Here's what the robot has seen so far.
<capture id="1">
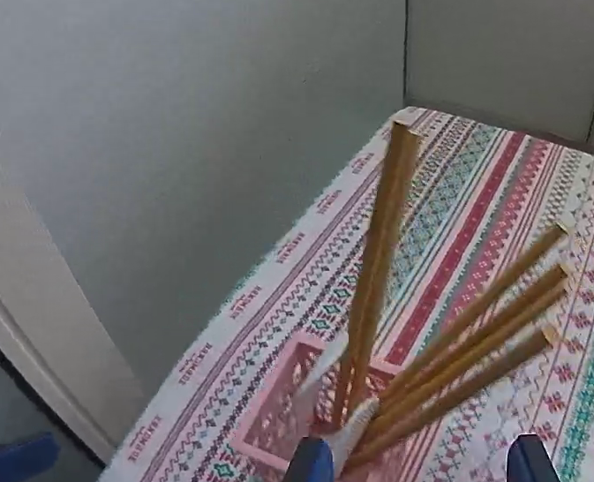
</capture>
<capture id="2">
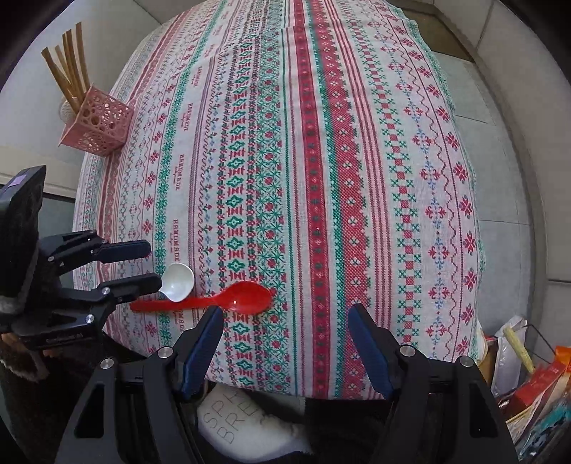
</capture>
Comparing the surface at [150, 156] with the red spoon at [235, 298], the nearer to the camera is the red spoon at [235, 298].
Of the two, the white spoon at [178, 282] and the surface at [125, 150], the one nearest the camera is the white spoon at [178, 282].
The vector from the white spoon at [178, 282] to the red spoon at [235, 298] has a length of 0.066 m.
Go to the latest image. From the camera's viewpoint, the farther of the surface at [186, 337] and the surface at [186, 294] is the surface at [186, 294].
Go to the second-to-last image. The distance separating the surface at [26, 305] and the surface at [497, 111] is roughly 0.948 m.
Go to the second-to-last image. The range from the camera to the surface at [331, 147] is 0.946 m.
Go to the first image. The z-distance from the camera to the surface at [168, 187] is 0.628 m.
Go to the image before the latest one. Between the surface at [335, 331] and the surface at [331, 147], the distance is 0.570 m.
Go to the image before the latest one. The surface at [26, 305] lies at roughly 0.348 m from the camera.
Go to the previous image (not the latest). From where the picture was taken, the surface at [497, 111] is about 1.028 m away.
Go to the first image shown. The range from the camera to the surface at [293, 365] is 0.302 m.
